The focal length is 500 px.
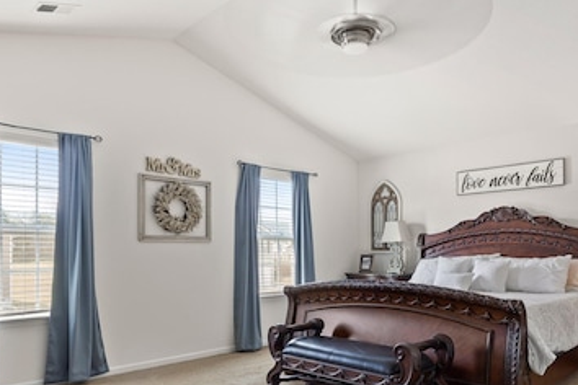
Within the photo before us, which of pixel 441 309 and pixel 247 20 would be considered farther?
pixel 247 20

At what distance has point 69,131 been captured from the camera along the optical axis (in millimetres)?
4530

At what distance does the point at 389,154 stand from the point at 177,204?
294 centimetres

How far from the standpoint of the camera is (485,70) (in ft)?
14.9

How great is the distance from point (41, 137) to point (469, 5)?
3.59 meters

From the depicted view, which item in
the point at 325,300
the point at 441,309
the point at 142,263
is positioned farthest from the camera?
the point at 142,263

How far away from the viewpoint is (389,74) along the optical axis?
4900 millimetres

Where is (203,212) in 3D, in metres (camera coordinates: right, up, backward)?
(-0.89, -0.23, -5.27)

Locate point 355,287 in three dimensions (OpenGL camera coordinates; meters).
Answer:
(0.52, -0.75, -3.78)

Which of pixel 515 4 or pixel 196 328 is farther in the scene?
pixel 196 328

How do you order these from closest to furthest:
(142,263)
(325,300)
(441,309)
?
(441,309), (325,300), (142,263)

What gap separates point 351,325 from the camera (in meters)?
3.77

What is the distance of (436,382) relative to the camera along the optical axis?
296cm

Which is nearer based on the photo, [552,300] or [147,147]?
[552,300]

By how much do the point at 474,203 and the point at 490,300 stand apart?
2909mm

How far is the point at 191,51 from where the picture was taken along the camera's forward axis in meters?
5.37

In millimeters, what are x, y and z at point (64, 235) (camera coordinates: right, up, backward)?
(-1883, -383, -4294)

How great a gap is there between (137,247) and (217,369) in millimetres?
1388

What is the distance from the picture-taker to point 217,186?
5.44m

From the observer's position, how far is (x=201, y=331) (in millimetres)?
5116

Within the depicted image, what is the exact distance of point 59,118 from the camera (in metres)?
4.48

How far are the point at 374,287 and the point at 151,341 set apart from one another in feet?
7.85

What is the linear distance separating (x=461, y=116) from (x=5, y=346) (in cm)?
480
